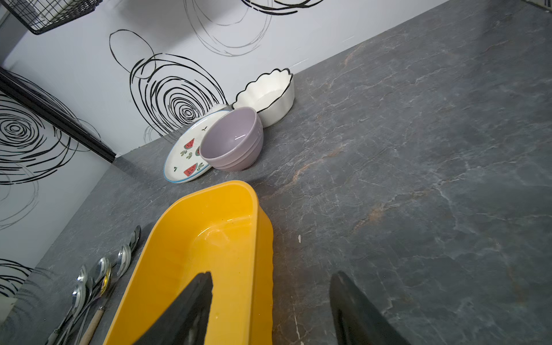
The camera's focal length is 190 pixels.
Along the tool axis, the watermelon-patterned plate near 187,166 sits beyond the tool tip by 33.6 cm.
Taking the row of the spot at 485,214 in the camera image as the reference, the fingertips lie below it.
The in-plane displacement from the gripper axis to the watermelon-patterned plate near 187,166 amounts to 19.4 cm to the left and 9.7 cm down.
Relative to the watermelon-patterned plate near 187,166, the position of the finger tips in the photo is lower.
